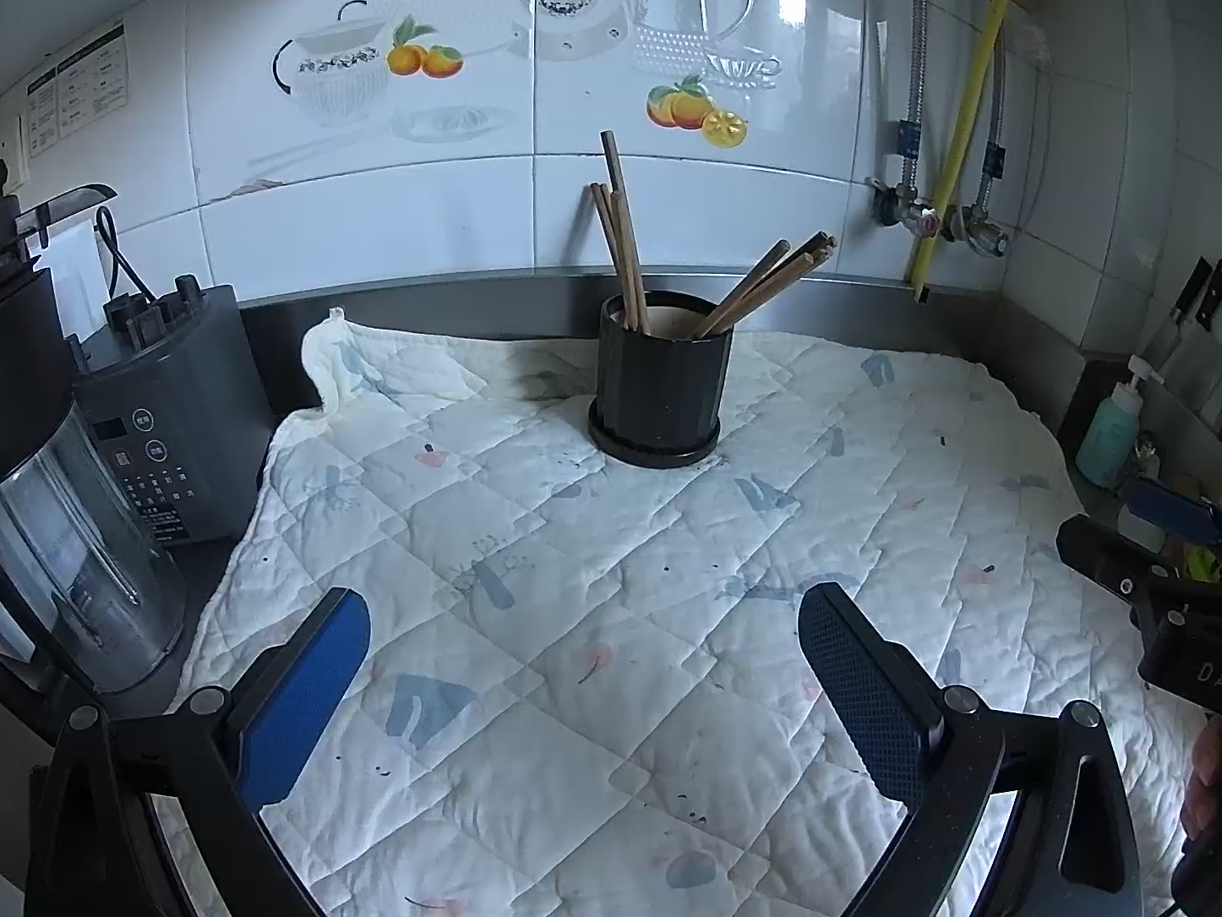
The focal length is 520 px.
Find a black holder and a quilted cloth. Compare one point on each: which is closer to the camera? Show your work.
Black holder: pixel (657, 393), depth ≈ 38.1 cm
Quilted cloth: pixel (582, 739), depth ≈ 23.0 cm
Comparison: 23.0 < 38.1
Closer: quilted cloth
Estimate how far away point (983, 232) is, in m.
0.437
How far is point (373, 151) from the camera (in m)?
0.379
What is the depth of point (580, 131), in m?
0.400
